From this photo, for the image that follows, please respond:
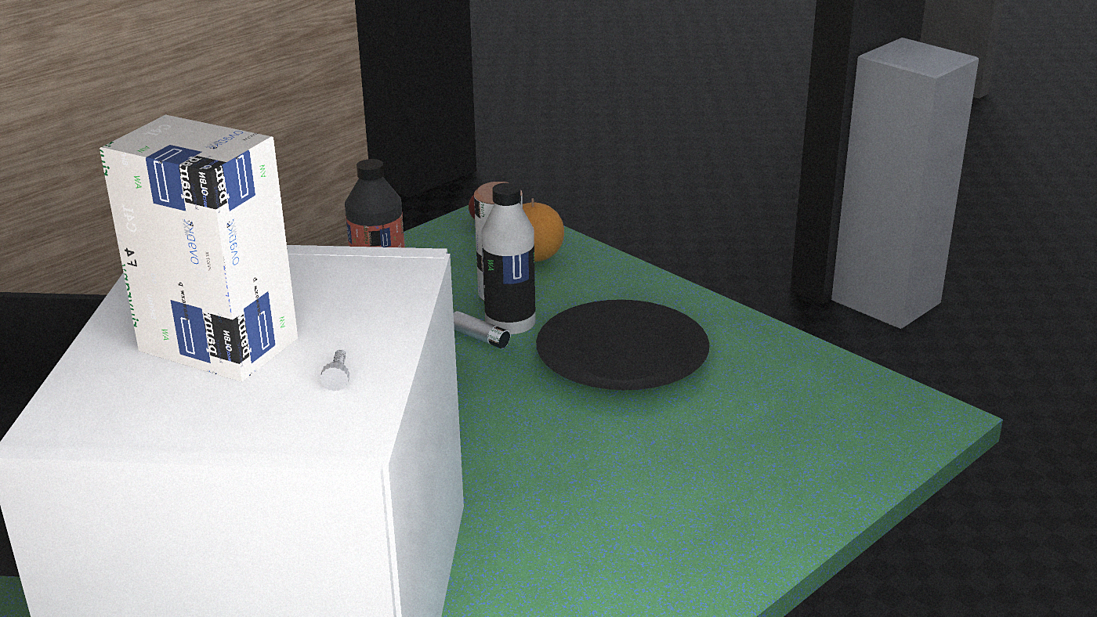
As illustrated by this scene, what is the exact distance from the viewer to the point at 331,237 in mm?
1990

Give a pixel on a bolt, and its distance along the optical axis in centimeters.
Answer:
[335, 373], 90.0 centimeters

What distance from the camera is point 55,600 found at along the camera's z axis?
903 mm

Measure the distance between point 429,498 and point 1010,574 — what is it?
153.7cm

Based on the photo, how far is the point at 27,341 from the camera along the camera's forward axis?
1.121 meters

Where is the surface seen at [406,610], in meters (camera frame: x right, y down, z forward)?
(-0.097, 0.207, 0.916)

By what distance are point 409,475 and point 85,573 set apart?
0.732 ft

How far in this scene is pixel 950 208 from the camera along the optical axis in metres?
2.887

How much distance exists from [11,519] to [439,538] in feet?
1.075

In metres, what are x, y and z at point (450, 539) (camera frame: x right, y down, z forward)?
(-0.082, 0.195, 1.129)

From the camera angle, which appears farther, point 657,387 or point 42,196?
point 42,196

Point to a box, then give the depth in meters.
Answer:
(202, 243), 0.872 meters

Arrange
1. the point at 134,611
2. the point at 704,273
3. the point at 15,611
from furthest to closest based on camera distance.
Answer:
the point at 704,273 → the point at 15,611 → the point at 134,611

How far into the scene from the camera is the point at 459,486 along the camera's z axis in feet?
3.855

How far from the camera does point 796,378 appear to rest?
54.47 inches

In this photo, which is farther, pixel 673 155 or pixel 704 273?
pixel 673 155

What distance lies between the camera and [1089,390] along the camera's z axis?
2.717 meters

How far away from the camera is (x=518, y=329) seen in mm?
1465

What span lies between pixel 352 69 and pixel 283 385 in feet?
3.517
